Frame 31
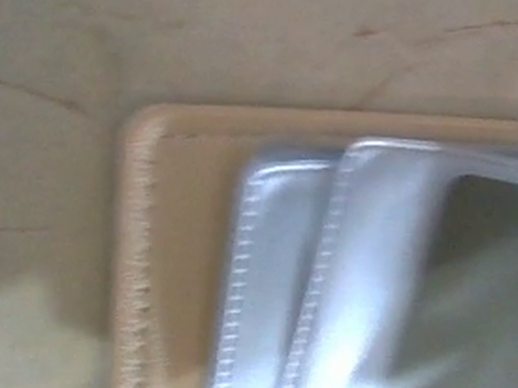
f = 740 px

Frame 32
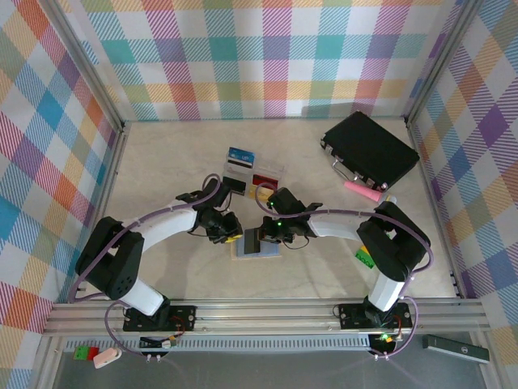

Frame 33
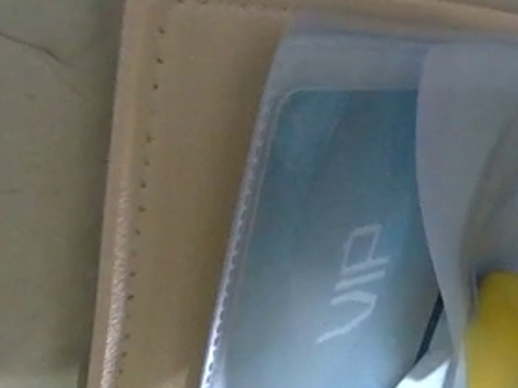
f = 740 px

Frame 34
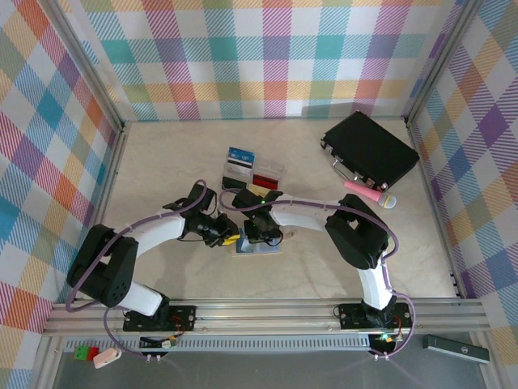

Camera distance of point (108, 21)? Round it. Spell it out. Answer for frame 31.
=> Nine centimetres
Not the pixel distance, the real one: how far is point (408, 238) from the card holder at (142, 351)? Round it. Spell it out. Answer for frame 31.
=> Four centimetres
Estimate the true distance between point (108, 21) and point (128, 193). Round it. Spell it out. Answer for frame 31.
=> Two centimetres
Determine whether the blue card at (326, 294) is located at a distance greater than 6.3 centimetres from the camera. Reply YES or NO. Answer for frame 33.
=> YES
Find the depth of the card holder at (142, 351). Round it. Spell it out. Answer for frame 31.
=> Eleven centimetres
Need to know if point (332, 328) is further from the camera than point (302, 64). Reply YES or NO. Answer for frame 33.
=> YES
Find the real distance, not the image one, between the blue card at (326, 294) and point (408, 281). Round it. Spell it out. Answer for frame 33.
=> Two centimetres
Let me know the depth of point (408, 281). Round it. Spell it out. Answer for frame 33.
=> Thirteen centimetres
